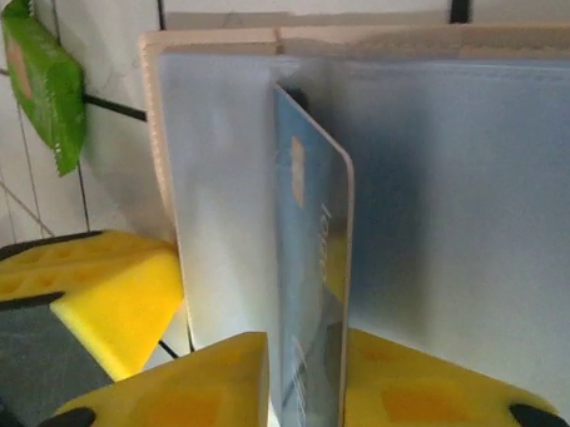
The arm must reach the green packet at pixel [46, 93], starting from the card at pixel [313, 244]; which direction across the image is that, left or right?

Left

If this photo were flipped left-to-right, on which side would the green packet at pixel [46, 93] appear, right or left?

Right

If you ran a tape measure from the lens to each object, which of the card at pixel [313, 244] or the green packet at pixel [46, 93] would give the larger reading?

The green packet

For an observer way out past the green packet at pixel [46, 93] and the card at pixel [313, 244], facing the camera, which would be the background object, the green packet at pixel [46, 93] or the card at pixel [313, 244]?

The card

